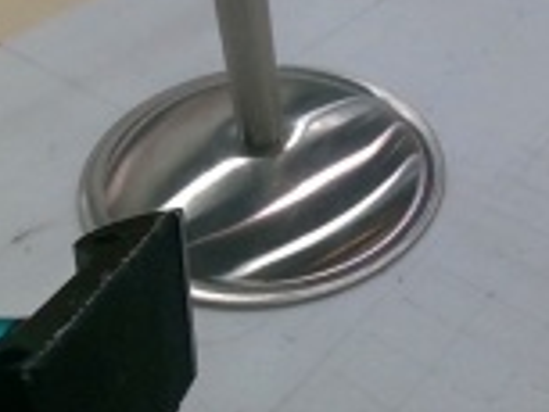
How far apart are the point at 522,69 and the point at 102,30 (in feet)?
0.709

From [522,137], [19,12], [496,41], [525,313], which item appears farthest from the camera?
[19,12]

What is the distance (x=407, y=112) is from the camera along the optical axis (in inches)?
13.70

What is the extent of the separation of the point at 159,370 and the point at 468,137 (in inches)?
10.47

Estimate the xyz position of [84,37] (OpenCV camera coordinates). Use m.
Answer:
(-0.094, -0.086, 0.418)

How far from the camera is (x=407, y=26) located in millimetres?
408

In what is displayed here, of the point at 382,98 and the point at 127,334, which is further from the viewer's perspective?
the point at 382,98

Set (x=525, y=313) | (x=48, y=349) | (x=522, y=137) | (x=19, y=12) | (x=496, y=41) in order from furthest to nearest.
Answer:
(x=19, y=12) → (x=496, y=41) → (x=522, y=137) → (x=525, y=313) → (x=48, y=349)

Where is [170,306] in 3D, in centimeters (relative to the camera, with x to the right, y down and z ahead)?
(-1.2, 1.3, 10.0)

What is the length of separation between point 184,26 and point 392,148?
0.150m

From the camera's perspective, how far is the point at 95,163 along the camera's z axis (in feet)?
1.109

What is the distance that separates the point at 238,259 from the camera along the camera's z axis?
0.944ft

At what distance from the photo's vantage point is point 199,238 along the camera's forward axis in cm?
29.7

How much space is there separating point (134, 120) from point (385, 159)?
112 millimetres

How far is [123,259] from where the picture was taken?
89mm

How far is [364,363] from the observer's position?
0.839 ft

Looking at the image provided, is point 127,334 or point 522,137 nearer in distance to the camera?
point 127,334

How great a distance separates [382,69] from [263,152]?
3.72 inches

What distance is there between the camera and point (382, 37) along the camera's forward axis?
1.317 feet

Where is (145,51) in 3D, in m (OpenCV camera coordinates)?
(-0.062, -0.077, 0.405)

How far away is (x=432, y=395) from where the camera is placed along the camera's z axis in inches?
9.63

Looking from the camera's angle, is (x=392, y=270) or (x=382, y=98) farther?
(x=382, y=98)

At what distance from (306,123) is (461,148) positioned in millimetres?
68
